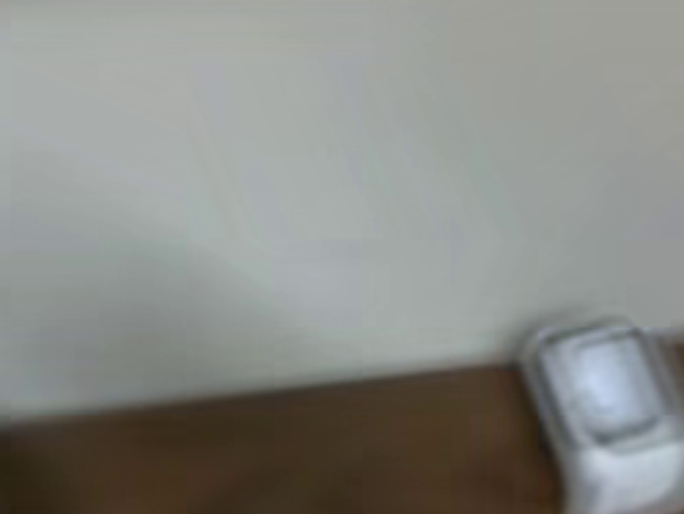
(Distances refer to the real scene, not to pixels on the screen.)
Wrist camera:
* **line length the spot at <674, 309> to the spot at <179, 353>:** 40.4 cm.
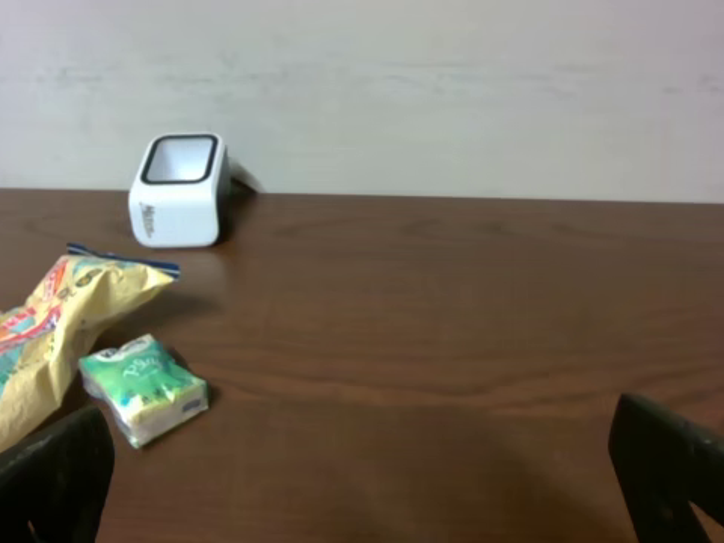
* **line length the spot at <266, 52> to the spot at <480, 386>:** 42.7 cm.
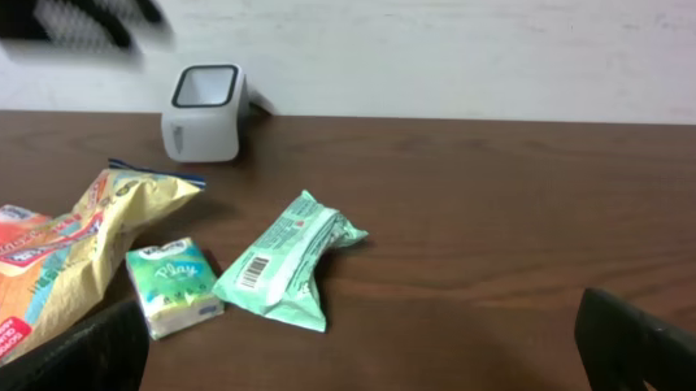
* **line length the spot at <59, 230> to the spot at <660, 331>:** 40.1 cm.
